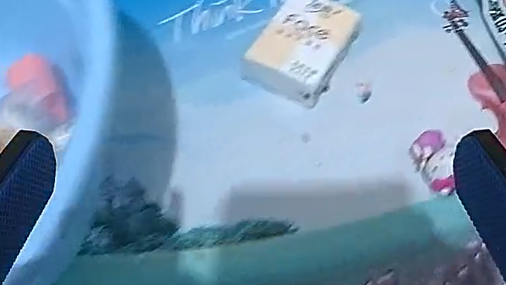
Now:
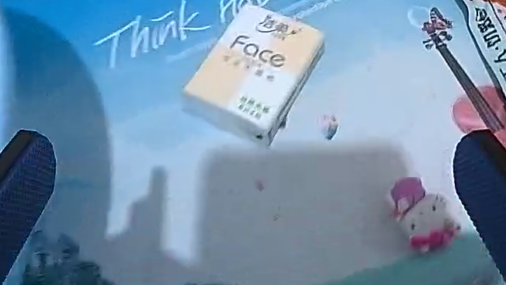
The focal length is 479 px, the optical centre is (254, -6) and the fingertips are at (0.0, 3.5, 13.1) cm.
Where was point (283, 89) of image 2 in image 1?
[328, 57]
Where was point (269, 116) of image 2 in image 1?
[316, 77]
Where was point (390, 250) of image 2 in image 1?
[416, 192]
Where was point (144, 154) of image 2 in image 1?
[205, 112]
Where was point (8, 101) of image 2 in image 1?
[111, 55]
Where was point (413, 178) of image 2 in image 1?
[435, 131]
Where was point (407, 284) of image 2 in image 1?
[431, 222]
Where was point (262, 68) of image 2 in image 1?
[310, 40]
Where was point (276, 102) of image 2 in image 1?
[322, 66]
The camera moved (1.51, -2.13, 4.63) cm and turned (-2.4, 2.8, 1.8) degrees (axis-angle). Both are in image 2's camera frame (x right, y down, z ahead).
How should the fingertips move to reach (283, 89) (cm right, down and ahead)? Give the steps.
Match in image 1: (328, 57)
Lens distortion: small
Without the rotation = (328, 57) rotated by (2.4, -2.8, -1.8) degrees = (306, 34)
Parallax in y = 34 − 89 = -55 px
Pixels from centre = 34 − (-6) = 40 px
Depth = (focal length × move down − pixels from centre × move ahead) ÷ parallax = (479 × (-2.13) − 40 × 4.63) ÷ (-55) = (-1020.27 − 185.2) ÷ (-55) = -1205.47 ÷ (-55) = 21.9 cm
Right of the camera = (x − centre x) × depth ÷ focal length = (283 − 254) × 21.9 ÷ 479 = 1.3 cm
Down from the camera = (y − centre y) × depth ÷ focal length = (89 − (-6)) × 21.9 ÷ 479 = 4.3 cm
From the fingertips = (right, down, depth) − fingertips = (1.3, 4.3, 21.9) − (0.0, 3.5, 13.1) = (1.3, 0.8, 8.8) cm
Would the fingertips close on that exact spot? no
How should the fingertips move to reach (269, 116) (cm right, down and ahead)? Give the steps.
Match in image 1: (316, 77)
Lens distortion: small
Without the rotation = (316, 77) rotated by (2.4, -2.8, -1.8) degrees = (294, 54)
Parallax in y = 54 − 116 = -62 px
Pixels from centre = 54 − (-6) = 60 px
Depth = (focal length × move down − pixels from centre × move ahead) ÷ parallax = (479 × (-2.13) − 60 × 4.63) ÷ (-62) = (-1020.27 − 277.8) ÷ (-62) = -1298.07 ÷ (-62) = 20.9 cm
Right of the camera = (x − centre x) × depth ÷ focal length = (269 − 254) × 20.9 ÷ 479 = 0.7 cm
Down from the camera = (y − centre y) × depth ÷ focal length = (116 − (-6)) × 20.9 ÷ 479 = 5.3 cm
From the fingertips = (right, down, depth) − fingertips = (0.7, 5.3, 20.9) − (0.0, 3.5, 13.1) = (0.7, 1.8, 7.8) cm
Would the fingertips close on that exact spot? no
